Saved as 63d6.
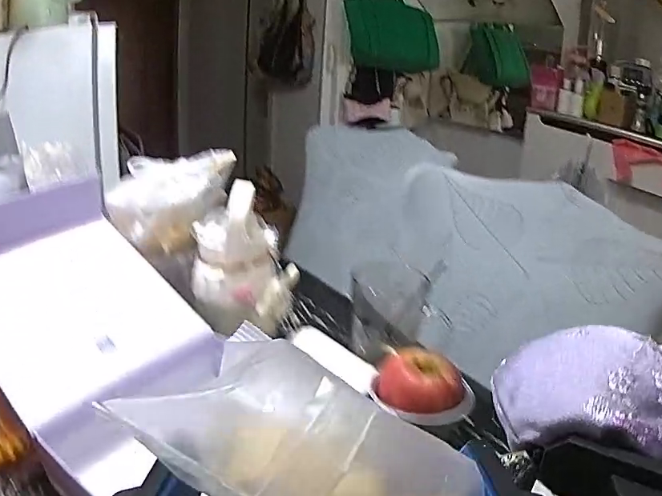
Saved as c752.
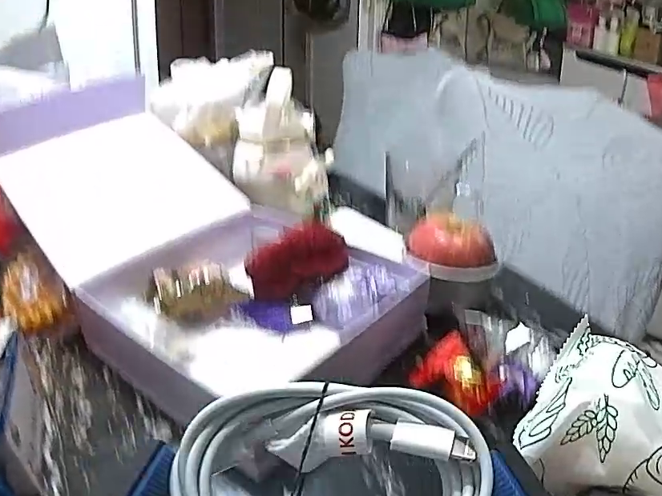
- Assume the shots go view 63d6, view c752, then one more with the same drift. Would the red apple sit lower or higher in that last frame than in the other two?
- Higher.
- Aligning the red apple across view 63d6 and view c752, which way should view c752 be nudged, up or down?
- Down.
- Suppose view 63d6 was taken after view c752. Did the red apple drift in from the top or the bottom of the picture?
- The top.
